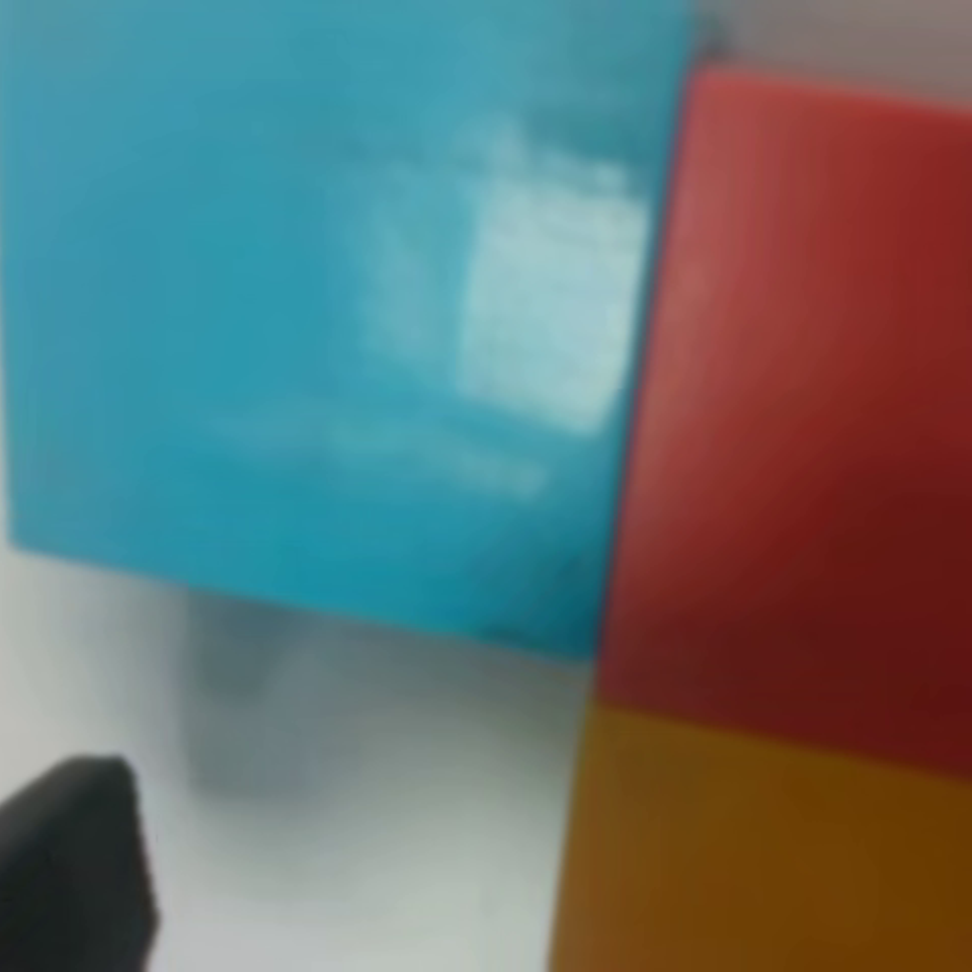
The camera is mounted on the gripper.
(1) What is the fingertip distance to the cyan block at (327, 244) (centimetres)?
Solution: The gap is 6.1 centimetres.
